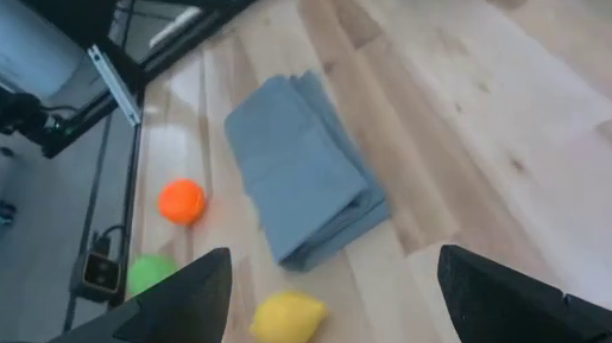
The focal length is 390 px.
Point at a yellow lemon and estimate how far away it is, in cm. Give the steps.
Pixel: (289, 316)
Opposite edges: (262, 303), (311, 335)
Apparent size = √((311 - 262)² + (335 - 303)²) = 59 px
True size ≈ 4.3 cm
Depth = focal length × true size / apparent size = 390 × 4.3 / 59 = 28.4 cm
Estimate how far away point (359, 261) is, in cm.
31.2
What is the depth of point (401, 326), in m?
0.270
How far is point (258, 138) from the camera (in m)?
0.437
